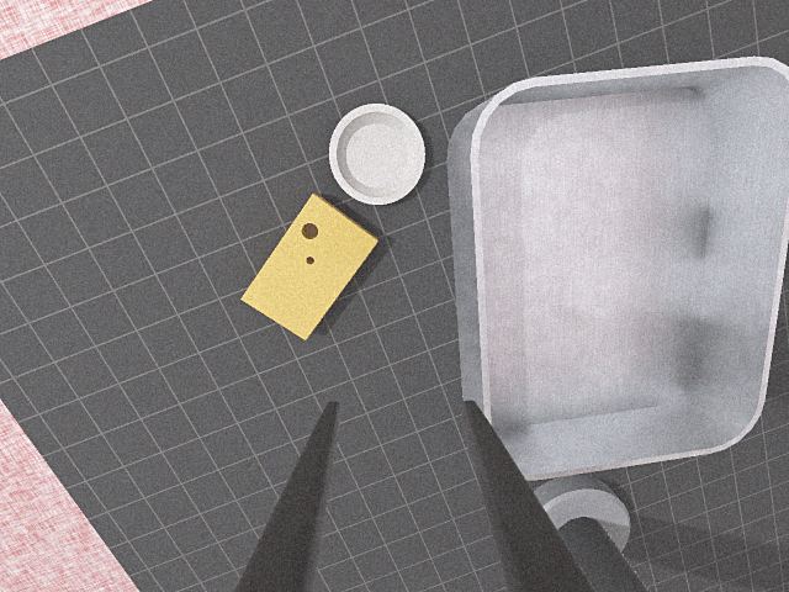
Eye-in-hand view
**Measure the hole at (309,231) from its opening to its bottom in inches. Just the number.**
0.5

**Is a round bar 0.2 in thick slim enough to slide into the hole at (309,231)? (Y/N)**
Y

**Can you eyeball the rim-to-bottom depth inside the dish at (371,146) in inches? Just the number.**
0.3

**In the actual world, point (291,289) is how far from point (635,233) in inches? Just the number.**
9.4

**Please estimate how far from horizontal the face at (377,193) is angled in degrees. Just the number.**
44

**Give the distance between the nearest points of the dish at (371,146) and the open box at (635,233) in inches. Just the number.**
0.6

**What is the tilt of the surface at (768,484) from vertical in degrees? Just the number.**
90

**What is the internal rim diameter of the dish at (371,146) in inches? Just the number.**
2.0

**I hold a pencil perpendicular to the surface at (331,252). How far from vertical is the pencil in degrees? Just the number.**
0

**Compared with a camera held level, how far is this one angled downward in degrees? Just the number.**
74

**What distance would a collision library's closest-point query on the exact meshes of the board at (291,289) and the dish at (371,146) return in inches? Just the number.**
0.5

